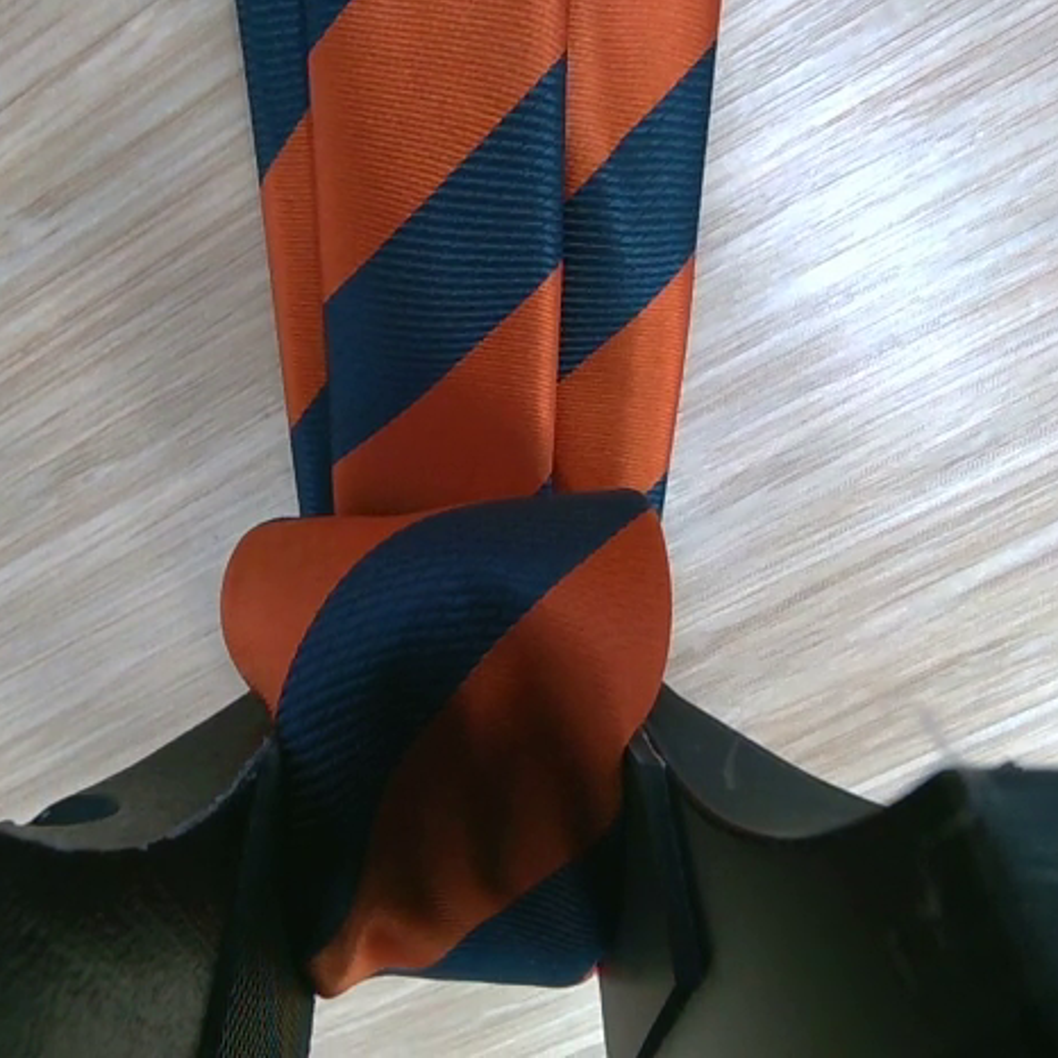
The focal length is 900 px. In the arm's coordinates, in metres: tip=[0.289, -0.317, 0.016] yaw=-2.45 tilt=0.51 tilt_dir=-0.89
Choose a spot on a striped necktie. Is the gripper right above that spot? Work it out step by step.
Striped necktie: at (450, 718)
Spot straight below the gripper: (465, 627)
Error right in the picture ≈ -0.001 m
Error up in the picture ≈ 0.014 m, after correcting for the viewing angle (in raw pixels, the point is below the landing spot)
Picture right, in the arm's axes = (cos(yaw), sin(yaw)) = (cos(-2.45), sin(-2.45)) = (-0.770, -0.638)
Picture up, in the arm's axes = (-sin(yaw), cos(yaw)) = (0.638, -0.770)
Move = error right · picture right + error up · picture up = -0.001 · (-0.770, -0.638) + 0.014 · (0.638, -0.770) = (0.010, -0.010) m
Target = tip + move = (0.289, -0.317) + (0.010, -0.010) = (0.299, -0.327) m
Length of the move = √(0.010² + (-0.010)²) = 0.014 m
Lined up (within 0.02 m)? 0.014 < 0.02, so yes
